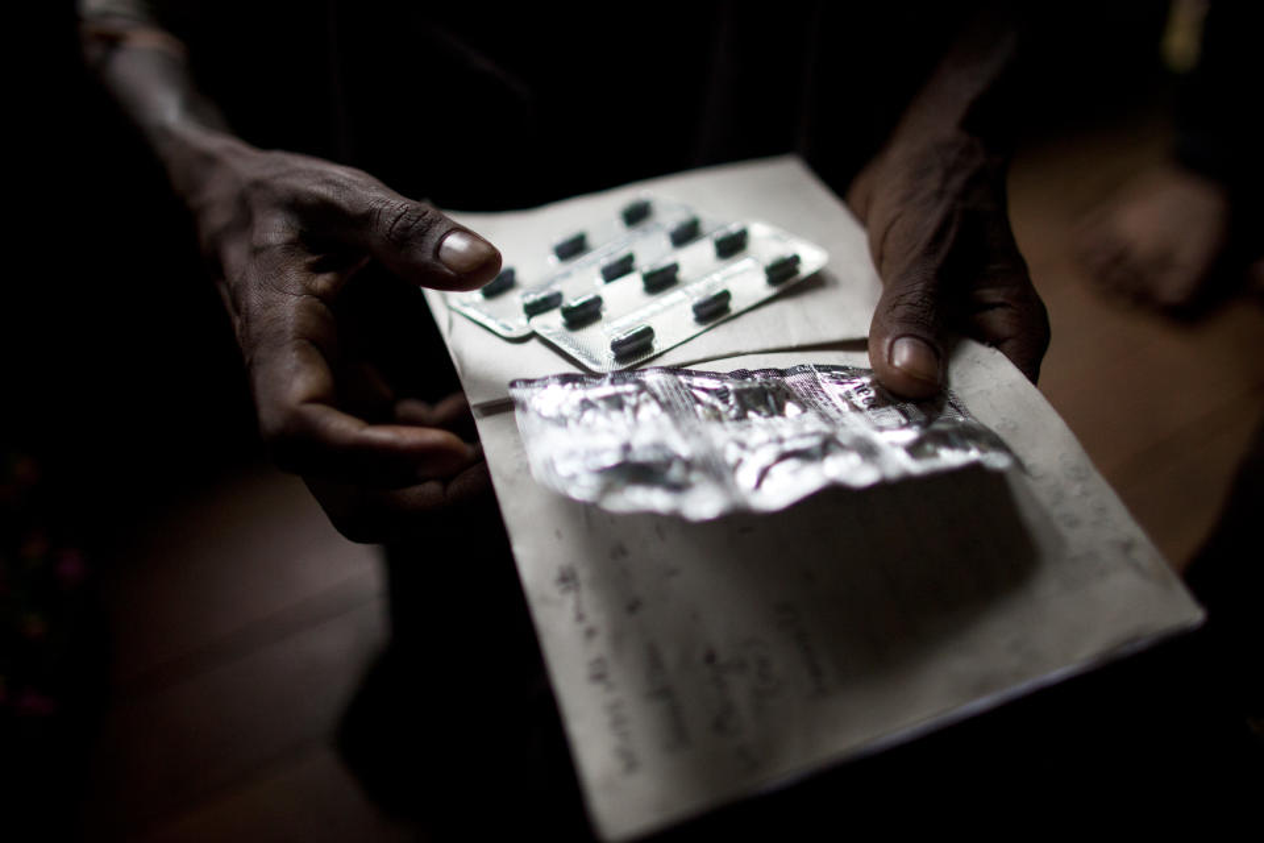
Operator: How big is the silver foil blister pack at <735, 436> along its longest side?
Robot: 5.1 inches
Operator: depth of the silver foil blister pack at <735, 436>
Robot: 9.6 inches
